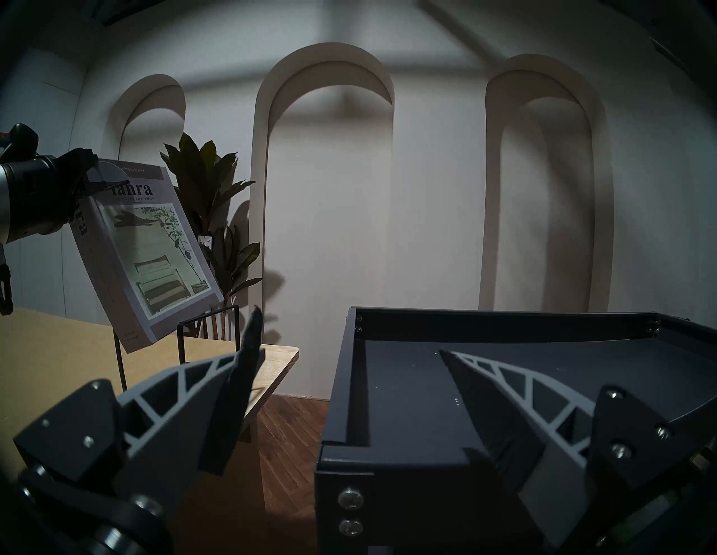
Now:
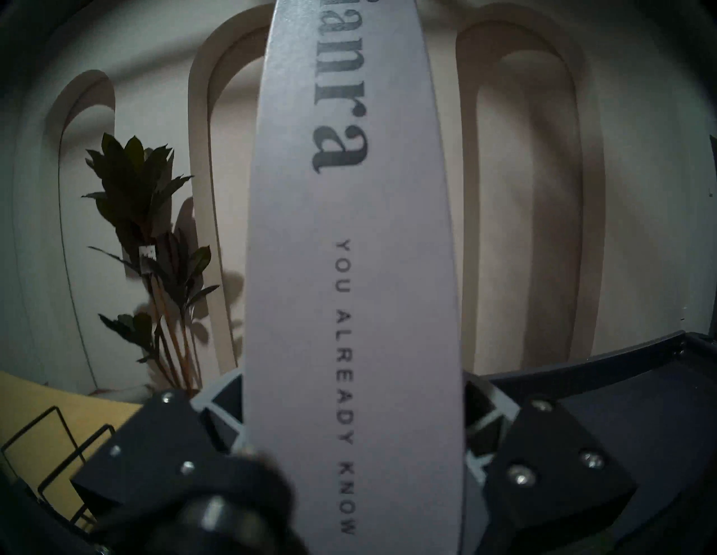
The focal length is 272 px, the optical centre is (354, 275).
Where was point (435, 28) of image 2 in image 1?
[469, 75]
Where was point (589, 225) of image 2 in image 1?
[599, 256]
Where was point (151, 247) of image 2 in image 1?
[209, 238]
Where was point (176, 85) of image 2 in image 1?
[243, 102]
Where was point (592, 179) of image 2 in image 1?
[603, 214]
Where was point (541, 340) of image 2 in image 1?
hidden
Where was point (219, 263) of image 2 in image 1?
[262, 262]
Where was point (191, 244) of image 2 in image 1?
[243, 240]
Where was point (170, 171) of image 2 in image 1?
[232, 176]
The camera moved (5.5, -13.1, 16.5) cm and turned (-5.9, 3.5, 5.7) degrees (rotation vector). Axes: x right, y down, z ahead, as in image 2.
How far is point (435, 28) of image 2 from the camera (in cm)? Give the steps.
Same point in image 1: (469, 75)
Lens distortion: too large to triangulate
Depth ≈ 108.2 cm
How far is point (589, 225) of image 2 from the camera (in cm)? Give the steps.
Same point in image 1: (599, 256)
Lens distortion: too large to triangulate
Depth ≈ 132.2 cm
